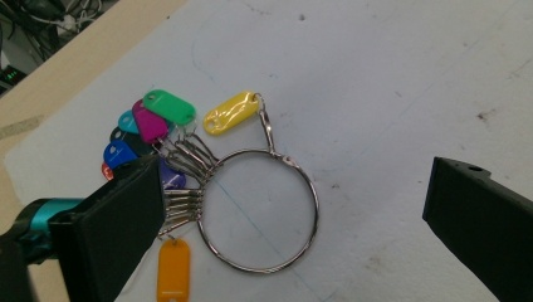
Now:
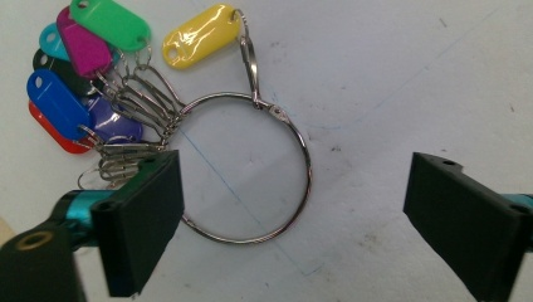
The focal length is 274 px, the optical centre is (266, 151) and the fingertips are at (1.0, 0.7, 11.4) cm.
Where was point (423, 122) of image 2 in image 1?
[399, 162]
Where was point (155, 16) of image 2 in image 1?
[199, 102]
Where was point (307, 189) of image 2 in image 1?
[315, 220]
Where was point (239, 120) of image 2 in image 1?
[259, 169]
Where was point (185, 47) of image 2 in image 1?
[220, 120]
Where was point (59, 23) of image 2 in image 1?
[133, 109]
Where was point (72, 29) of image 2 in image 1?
[142, 112]
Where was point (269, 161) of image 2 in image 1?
[284, 199]
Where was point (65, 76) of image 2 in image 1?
[133, 144]
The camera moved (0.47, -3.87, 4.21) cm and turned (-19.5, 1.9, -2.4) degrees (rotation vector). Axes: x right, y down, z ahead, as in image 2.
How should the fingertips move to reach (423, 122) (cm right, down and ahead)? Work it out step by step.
In image 1: (399, 162)
Lens distortion: small
Corrected for the turn = (399, 162) rotated by (19.5, -1.9, 2.4) degrees = (395, 72)
Shift in y = 72 - 122 = -50 px
Pixels from centre = 72 - 151 = -79 px
Depth = (focal length × move down - pixels from centre × move ahead) / shift = (274 × (-3.87) - (-79) × 4.21) / (-50) = (-1060.38 - (-332.59)) / (-50) = -727.79 / (-50) = 14.6 cm
Right of the camera = (x - centre x) × depth / focal length = (423 - 266) × 14.6 / 274 = 8.4 cm
Down from the camera = (y - centre y) × depth / focal length = (122 - 151) × 14.6 / 274 = -1.5 cm
Offset = (right, down, depth) - fingertips = (8.4, -1.5, 14.6) - (1.0, 0.7, 11.4) = (7.4, -2.2, 3.2) cm
Would the fingertips close on that exact spot? no
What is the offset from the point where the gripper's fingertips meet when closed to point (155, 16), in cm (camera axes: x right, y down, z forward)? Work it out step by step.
In image 1: (199, 102)
Lens distortion: small
Corrected for the turn = (199, 102) rotated by (19.5, -1.9, 2.4) degrees = (184, -10)
Shift in x = 184 - 155 = 29 px
Pixels from centre = 184 - 266 = -82 px
Depth = (focal length × move right - pixels from centre × move ahead) / shift = (274 × 0.47 - (-82) × 4.21) / 29 = (128.78 - (-345.22)) / 29 = 474 / 29 = 16.3 cm
Right of the camera = (x - centre x) × depth / focal length = (155 - 266) × 16.3 / 274 = -6.6 cm
Down from the camera = (y - centre y) × depth / focal length = (16 - 151) × 16.3 / 274 = -8.0 cm
Offset = (right, down, depth) - fingertips = (-6.6, -8.0, 16.3) - (1.0, 0.7, 11.4) = (-7.6, -8.7, 4.9) cm
Would the fingertips close on that exact spot? no
